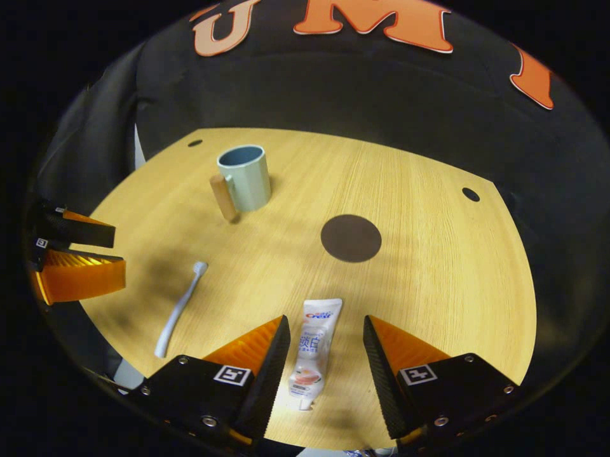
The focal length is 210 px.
Point (x=240, y=129) lies at roughly 59.5 cm from the camera.
Point (x=467, y=330) appears at a camera distance of 17.4 cm.
Judging by eye, point (x=250, y=150) is 31.2 cm from the camera.
The estimated depth of point (x=349, y=81) from the camera is 35.6 cm.
Straight-line distance, point (x=250, y=150) to point (x=467, y=330): 45.7 cm.
